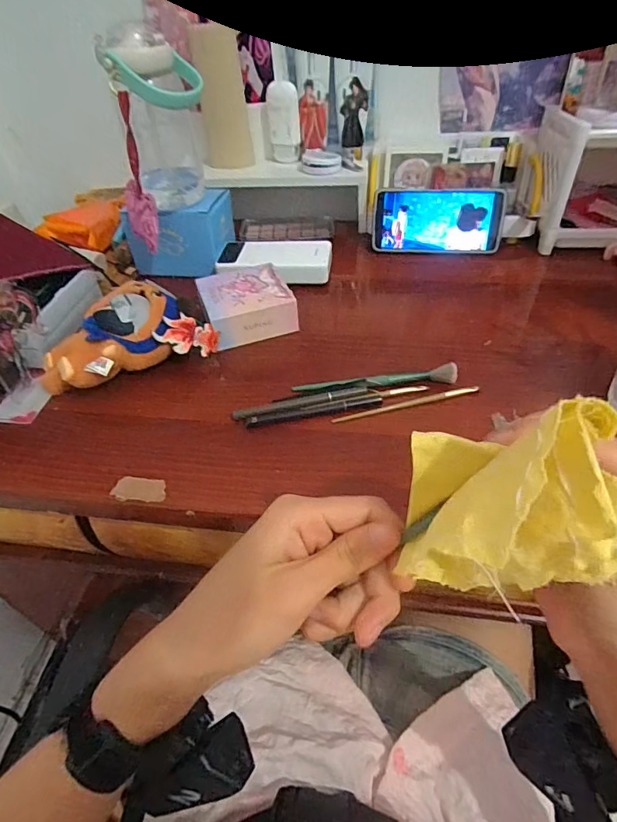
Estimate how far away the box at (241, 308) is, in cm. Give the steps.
Edge pixels: (206, 315), (293, 293)
True size across the line of sight ~ 10.1 cm
Apparent size = sqrt((293 - 206)**2 + (315 - 293)**2) = 90 px
Focal length ~ 450 px
Depth = focal length * true size / apparent size = 450 * 10.1 / 90 = 50.5 cm
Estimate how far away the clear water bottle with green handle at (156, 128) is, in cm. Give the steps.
Edge pixels: (131, 22), (194, 204)
True size across the line of sight ~ 21.5 cm
Apparent size = sqrt((194 - 131)**2 + (204 - 22)**2) = 193 px
Depth = focal length * true size / apparent size = 450 * 21.5 / 193 = 50.1 cm
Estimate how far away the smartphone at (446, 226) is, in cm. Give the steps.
Edge pixels: (373, 222), (503, 222)
True size across the line of sight ~ 17.5 cm
Apparent size = 503 - 373 = 130 px
Depth = focal length * true size / apparent size = 450 * 17.5 / 130 = 60.6 cm
